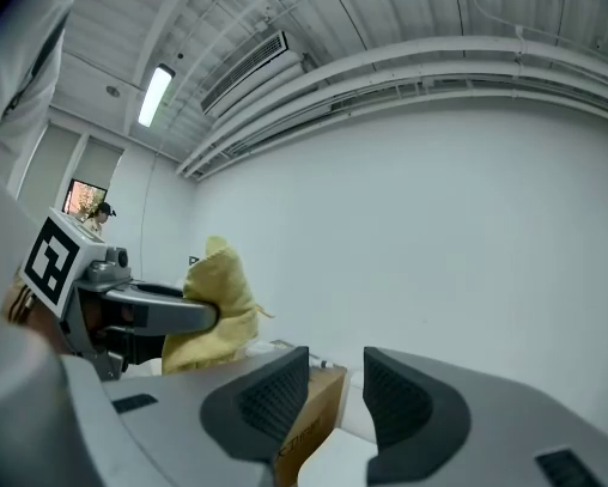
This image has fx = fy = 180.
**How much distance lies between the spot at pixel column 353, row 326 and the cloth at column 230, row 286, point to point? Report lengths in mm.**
Roughly 1038 millimetres.

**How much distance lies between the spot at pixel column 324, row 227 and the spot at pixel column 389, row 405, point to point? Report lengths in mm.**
Roughly 1252 millimetres.

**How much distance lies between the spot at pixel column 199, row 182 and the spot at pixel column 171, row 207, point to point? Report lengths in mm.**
Roughly 702 millimetres.

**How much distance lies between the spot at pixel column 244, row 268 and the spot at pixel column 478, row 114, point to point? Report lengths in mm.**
Roughly 2343 millimetres.

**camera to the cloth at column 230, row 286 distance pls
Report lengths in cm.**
Roughly 15.2 centimetres.

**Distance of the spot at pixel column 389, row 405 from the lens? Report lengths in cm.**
Roughly 6.4 centimetres.

